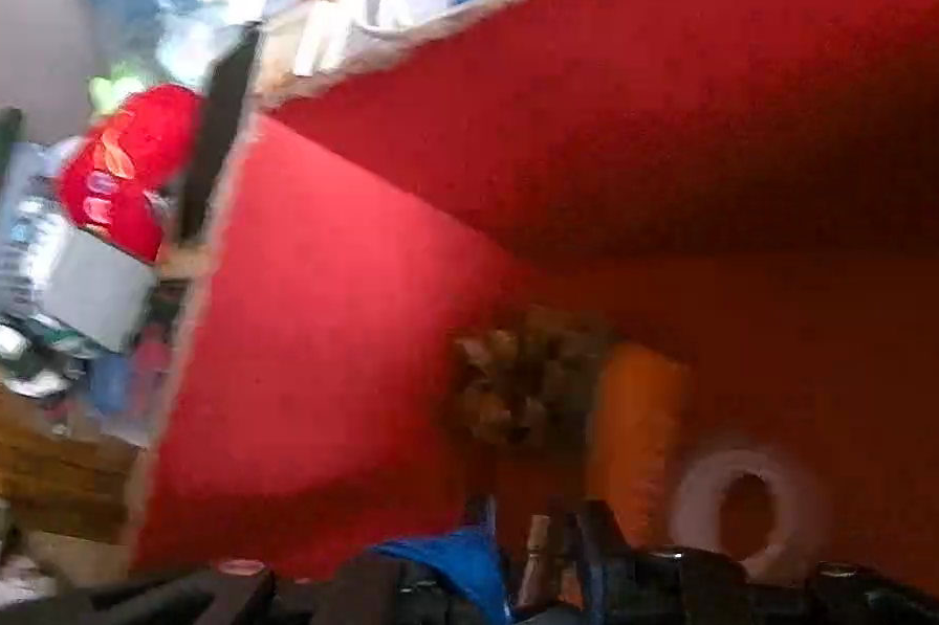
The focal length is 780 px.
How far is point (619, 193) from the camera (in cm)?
21.4
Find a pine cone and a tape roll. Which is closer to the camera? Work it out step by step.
Pine cone: at (527, 383), depth ≈ 23.5 cm
Tape roll: at (745, 497), depth ≈ 20.6 cm
Depths: 20.6 < 23.5
Answer: tape roll
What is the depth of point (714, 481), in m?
0.207
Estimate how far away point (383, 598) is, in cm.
8.0
